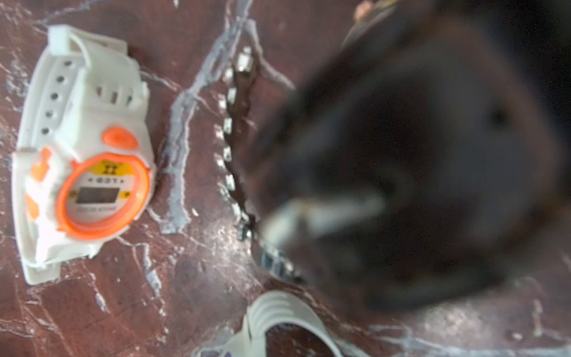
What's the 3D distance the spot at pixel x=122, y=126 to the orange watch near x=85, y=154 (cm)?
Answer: 1.2 centimeters
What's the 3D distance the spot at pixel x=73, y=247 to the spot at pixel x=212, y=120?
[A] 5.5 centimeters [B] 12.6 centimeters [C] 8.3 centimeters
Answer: A
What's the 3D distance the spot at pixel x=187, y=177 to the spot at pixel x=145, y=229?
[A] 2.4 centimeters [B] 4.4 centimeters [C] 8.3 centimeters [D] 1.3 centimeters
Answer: A
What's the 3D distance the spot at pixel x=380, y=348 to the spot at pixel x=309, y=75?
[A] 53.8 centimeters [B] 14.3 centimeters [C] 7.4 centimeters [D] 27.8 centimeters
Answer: C
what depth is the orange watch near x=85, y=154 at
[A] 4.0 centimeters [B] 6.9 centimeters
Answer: B
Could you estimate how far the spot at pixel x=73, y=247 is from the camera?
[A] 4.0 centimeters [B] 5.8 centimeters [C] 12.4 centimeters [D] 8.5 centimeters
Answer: D
